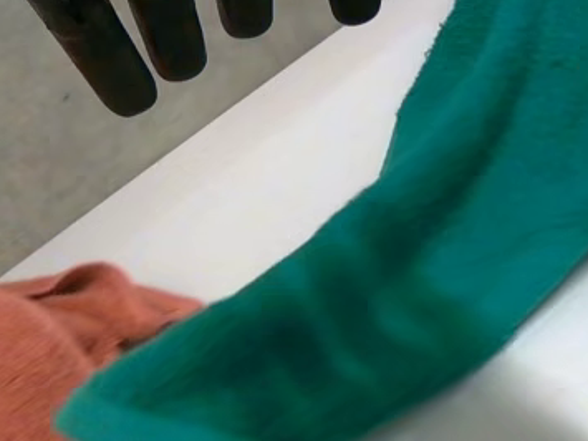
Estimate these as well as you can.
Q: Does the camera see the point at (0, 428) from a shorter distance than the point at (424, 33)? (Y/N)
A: Y
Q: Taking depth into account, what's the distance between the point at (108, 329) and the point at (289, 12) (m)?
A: approximately 0.469 metres
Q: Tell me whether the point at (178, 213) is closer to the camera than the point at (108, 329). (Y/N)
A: N
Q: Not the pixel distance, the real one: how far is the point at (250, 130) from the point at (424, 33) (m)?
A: approximately 0.174 metres
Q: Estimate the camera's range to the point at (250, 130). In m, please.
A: approximately 0.599 metres
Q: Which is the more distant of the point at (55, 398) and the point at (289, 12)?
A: the point at (289, 12)
